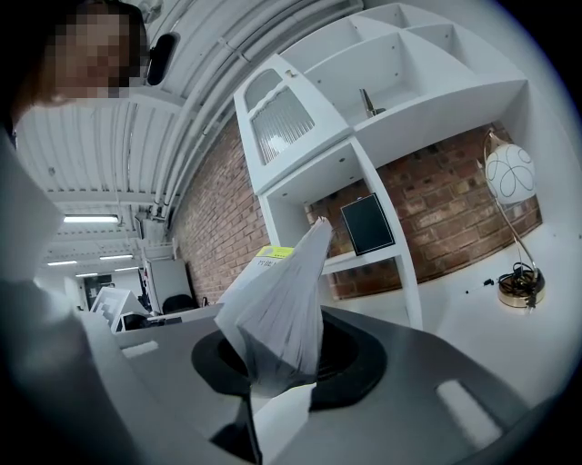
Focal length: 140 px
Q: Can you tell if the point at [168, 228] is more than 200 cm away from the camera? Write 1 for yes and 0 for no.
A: 1
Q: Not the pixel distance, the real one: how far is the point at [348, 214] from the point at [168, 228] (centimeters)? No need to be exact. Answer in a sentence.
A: The real-world distance between the point at [348, 214] and the point at [168, 228] is approximately 394 cm.
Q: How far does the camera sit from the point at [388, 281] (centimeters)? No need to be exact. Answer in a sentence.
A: The distance from the camera to the point at [388, 281] is 45 cm.
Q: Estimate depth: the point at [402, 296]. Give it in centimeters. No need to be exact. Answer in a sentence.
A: Measured from the camera, the point at [402, 296] is 37 cm away.
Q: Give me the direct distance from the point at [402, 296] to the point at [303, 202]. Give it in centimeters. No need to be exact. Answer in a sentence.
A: From the point at [402, 296] to the point at [303, 202] it is 48 cm.
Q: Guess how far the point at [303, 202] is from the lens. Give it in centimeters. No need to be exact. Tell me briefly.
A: The depth at the point at [303, 202] is 50 cm.
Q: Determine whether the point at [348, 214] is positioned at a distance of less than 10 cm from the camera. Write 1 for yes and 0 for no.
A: 0
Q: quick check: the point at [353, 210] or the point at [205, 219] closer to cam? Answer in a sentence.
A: The point at [353, 210] and the point at [205, 219] differ in depth, and the closer of them is the point at [353, 210].
